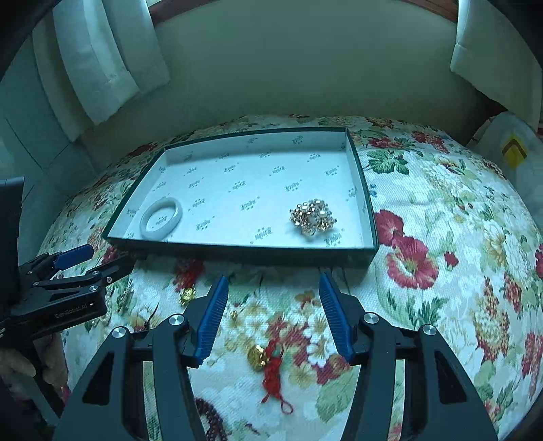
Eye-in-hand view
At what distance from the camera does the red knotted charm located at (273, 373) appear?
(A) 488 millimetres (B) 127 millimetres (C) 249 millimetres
B
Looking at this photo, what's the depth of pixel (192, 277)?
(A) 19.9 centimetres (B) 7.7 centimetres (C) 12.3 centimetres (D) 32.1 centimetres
A
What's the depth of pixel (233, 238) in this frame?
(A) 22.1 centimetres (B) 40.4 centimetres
A
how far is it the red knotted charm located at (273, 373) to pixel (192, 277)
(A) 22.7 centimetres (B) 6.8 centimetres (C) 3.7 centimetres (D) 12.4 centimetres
D
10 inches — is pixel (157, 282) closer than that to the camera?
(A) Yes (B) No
A
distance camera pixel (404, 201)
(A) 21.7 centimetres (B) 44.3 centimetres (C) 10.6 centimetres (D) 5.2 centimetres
A
